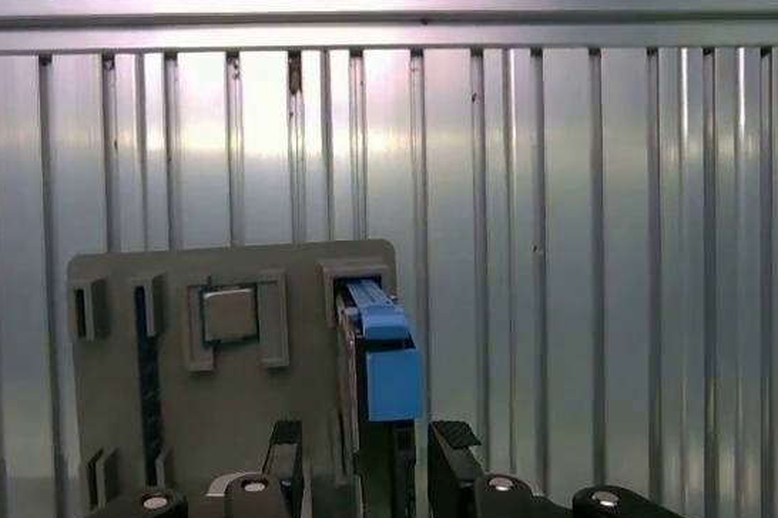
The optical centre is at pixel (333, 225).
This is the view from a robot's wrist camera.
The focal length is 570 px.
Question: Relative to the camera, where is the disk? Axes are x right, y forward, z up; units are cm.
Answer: (1.4, 21.1, -4.5)

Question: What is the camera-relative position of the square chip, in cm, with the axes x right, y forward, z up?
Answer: (-6.5, 34.9, -5.4)

